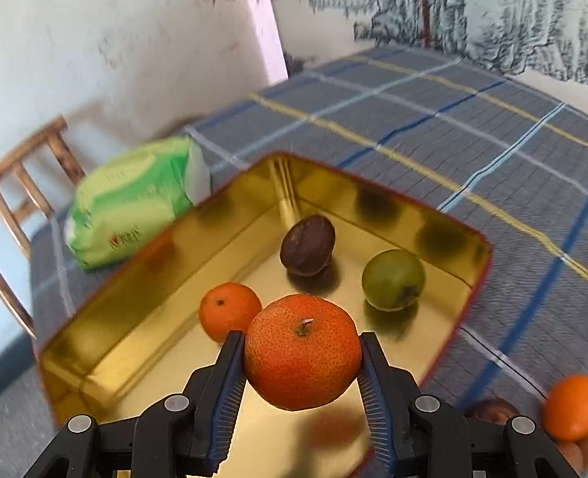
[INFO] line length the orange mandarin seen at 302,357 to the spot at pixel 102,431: 0.064 m
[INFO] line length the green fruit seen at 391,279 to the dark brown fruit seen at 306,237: 0.061 m
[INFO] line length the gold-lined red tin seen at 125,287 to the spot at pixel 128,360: 0.054 m
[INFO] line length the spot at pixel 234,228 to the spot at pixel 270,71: 0.955 m
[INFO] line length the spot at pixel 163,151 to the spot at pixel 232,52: 0.830 m
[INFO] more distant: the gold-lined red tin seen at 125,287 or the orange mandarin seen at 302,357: the gold-lined red tin
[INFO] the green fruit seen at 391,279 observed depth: 0.175 m
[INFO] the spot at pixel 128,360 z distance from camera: 0.202 m
